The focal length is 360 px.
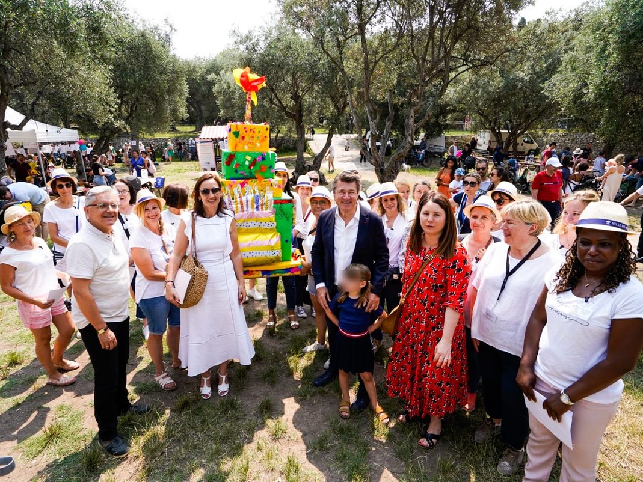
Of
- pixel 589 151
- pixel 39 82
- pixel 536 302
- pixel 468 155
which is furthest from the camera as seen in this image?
pixel 468 155

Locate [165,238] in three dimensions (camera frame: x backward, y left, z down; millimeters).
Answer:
(-3853, 1675, -30)

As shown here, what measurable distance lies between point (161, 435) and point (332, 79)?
16731 mm

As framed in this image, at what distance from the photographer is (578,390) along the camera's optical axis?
6.79ft

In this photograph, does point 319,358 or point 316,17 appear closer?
point 319,358

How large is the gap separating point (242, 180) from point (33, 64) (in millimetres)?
10756

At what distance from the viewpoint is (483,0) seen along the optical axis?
36.7ft

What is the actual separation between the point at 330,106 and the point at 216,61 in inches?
1070

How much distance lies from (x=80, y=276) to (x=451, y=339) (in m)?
2.81

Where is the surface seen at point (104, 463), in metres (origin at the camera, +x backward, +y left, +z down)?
(-2.94, 1.79, 1.83)

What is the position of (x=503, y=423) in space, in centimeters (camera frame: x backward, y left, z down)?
(-288, -143, 144)

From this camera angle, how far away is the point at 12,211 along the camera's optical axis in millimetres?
3336

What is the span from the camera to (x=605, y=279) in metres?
2.01

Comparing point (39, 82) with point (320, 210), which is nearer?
point (320, 210)

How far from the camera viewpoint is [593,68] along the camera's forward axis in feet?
47.3

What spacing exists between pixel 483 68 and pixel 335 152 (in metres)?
16.6

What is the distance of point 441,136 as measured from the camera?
90.7ft

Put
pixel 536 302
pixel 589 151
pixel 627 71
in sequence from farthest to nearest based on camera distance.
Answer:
pixel 589 151, pixel 627 71, pixel 536 302

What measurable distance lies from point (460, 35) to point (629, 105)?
7743 millimetres

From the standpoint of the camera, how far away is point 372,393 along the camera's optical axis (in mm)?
3463

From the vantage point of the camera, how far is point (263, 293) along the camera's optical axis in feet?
21.1

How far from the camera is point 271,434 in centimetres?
330
